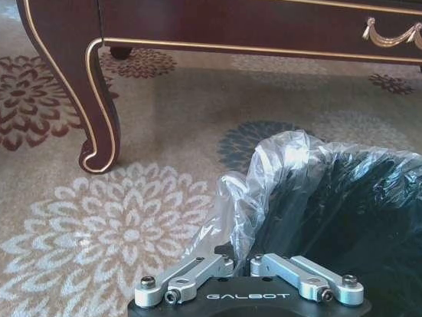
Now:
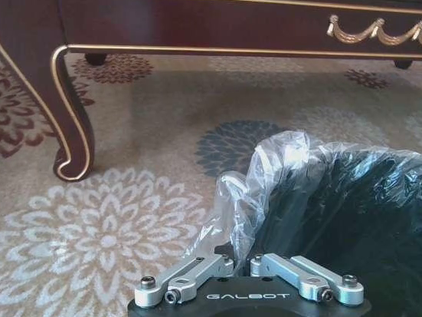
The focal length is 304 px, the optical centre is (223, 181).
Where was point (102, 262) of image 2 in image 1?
[124, 256]
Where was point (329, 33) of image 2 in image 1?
[365, 36]
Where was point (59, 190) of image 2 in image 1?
[83, 182]
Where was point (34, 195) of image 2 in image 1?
[59, 185]
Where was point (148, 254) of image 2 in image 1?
[170, 250]
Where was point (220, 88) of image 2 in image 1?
[243, 87]
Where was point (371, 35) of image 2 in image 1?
[408, 40]
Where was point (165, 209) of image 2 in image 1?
[187, 206]
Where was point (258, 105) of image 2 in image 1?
[281, 106]
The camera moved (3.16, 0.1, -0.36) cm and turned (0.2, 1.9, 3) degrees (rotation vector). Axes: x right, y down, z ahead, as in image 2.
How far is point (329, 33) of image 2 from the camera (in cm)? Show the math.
Same point in image 1: (365, 36)
Lens distortion: small
With the camera's turn undone = (365, 36) rotated by (-0.2, -1.9, -3) degrees = (345, 33)
Disparity in x = 345 − 329 = 16 px
Pixels from centre = 345 − 223 = 122 px
Depth = (focal length × move right − pixels from centre × move ahead) ÷ disparity = (304 × 3.16 − 122 × (-0.36)) ÷ 16 = (960.64 − (-43.92)) ÷ 16 = 1004.56 ÷ 16 = 62.8 cm
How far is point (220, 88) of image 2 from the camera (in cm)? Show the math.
Same point in image 1: (243, 87)
Lens distortion: small
With the camera's turn undone = (243, 87) rotated by (-0.2, -1.9, -3) degrees = (228, 88)
Disparity in x = 228 − 220 = 8 px, too small to triangulate
Depth ≈ 118.3 cm
